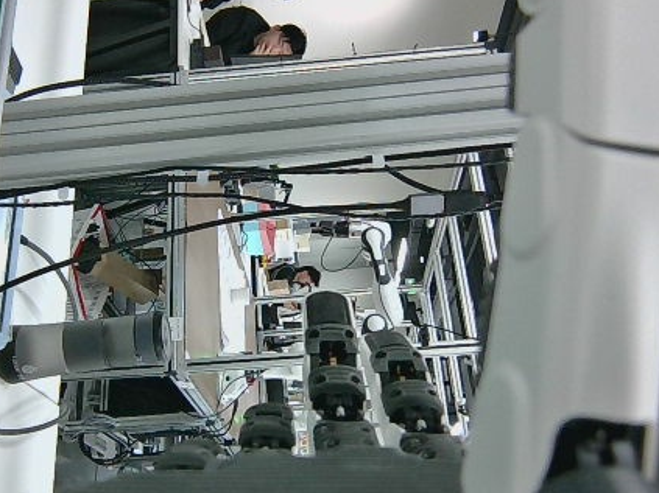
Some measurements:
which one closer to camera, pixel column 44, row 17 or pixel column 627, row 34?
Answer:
Pixel column 627, row 34
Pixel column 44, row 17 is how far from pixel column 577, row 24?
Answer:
126.4 centimetres
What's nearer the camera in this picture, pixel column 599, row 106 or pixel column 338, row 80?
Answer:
Pixel column 599, row 106
